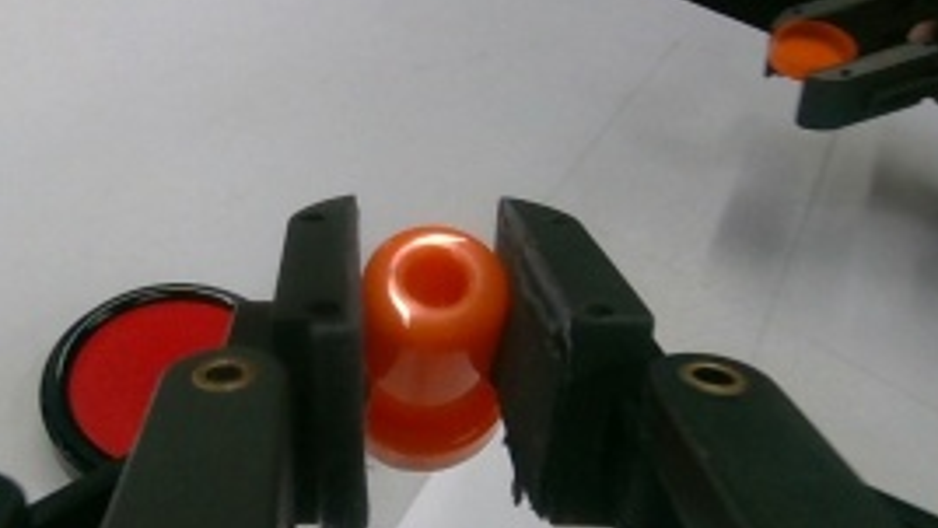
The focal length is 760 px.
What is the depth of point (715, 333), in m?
0.27
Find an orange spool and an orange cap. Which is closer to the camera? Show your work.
Orange spool: pixel (432, 274), depth ≈ 10.2 cm
Orange cap: pixel (813, 47), depth ≈ 26.7 cm
Compare the depths: 10.2 < 26.7
Closer: orange spool
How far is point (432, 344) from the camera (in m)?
0.10
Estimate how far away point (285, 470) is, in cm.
6.6
